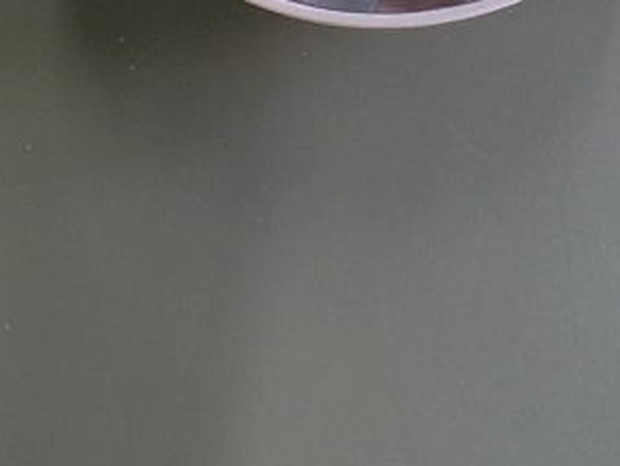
Query: Is the surface at (187, 157) less than 190 millimetres from the camera?
Result: no
Query: What distance is the surface at (608, 135) from the camera at? Use millimeters. Roughly is fine. Say it as you would aloud.
Result: three hundred seventy-one millimetres
Query: Tell me how far it is between the surface at (207, 365) and the surface at (92, 89). Use millimeters. Roughly is fine. Say it as you would aloud.
Result: one hundred thirteen millimetres
